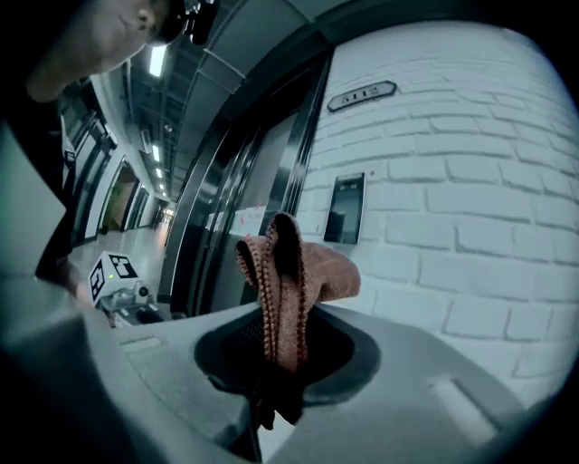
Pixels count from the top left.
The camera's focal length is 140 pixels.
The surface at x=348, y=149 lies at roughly 327 millimeters from the camera.
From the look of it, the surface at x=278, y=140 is 1014 millimeters from the camera.
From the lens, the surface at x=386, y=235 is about 223 millimeters away.
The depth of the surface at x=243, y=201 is 1091 millimeters.
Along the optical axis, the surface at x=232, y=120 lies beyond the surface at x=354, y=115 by 1705 millimeters.
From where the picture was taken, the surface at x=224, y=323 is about 61 millimeters away.
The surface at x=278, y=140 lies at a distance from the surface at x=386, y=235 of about 1130 millimeters.
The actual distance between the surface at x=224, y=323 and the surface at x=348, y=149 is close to 428 millimeters.
